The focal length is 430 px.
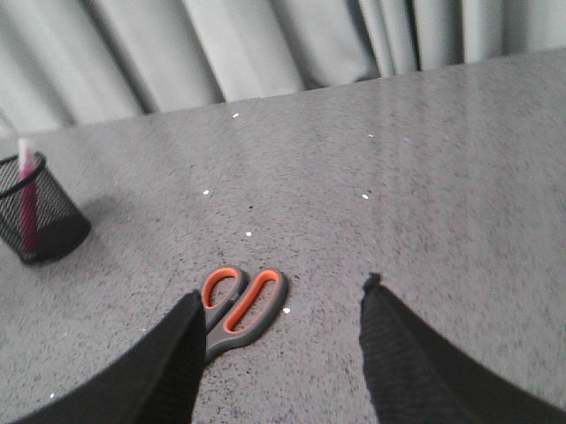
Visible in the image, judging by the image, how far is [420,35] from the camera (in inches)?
23.85

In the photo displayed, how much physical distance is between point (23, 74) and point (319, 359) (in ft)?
2.333

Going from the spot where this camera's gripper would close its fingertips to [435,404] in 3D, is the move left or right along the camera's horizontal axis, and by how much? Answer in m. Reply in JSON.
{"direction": "right", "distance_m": 0.021}

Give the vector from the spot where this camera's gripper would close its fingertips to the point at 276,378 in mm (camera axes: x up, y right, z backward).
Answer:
(-89, -8, -181)

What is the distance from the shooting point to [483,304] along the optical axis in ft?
0.993

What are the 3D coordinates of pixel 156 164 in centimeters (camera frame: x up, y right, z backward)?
(5.2, -17.6, -58.8)

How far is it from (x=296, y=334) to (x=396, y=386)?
243mm

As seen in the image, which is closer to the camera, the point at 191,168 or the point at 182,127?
the point at 191,168

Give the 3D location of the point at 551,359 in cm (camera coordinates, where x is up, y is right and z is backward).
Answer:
(-9.5, 16.0, -26.3)

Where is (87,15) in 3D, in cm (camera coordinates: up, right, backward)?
(28.3, -30.1, -65.9)

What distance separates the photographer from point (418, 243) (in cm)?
36.1

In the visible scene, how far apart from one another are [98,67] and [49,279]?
38.5cm

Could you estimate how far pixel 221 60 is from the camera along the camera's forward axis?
652 millimetres

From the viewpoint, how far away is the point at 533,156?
40.9 cm

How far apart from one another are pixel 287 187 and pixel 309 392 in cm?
23.4

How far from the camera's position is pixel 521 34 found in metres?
0.586

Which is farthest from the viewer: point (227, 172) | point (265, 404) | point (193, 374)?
point (227, 172)

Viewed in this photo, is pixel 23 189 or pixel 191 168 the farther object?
pixel 191 168

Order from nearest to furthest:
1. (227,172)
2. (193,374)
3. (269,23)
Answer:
(193,374)
(227,172)
(269,23)

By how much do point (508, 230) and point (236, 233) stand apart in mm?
242

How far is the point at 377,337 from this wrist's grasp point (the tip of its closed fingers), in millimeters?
28

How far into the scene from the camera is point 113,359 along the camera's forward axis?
34.8cm

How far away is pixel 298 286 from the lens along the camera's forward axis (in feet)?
1.172

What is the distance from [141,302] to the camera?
1.280ft

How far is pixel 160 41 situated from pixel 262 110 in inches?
7.32

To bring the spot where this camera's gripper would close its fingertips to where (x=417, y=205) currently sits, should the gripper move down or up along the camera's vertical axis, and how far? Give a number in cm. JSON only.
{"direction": "up", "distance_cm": 3.0}

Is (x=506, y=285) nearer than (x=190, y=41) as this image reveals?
Yes
